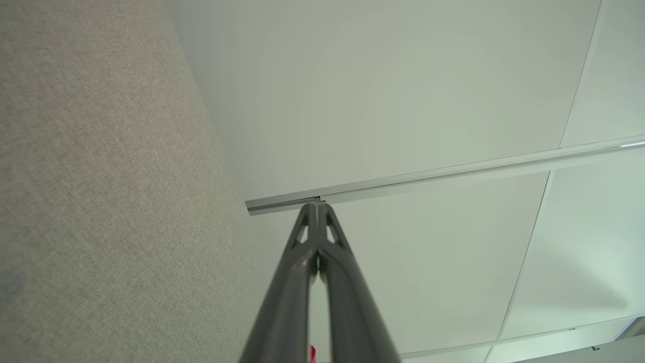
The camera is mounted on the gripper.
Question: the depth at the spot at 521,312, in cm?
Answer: 103.7 centimetres

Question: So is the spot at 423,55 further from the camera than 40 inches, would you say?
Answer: no

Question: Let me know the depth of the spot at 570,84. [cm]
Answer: 57.9 centimetres

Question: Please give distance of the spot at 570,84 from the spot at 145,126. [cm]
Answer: 86.6 centimetres

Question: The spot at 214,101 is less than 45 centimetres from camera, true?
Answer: no

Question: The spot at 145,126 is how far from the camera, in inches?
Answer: 8.6 inches

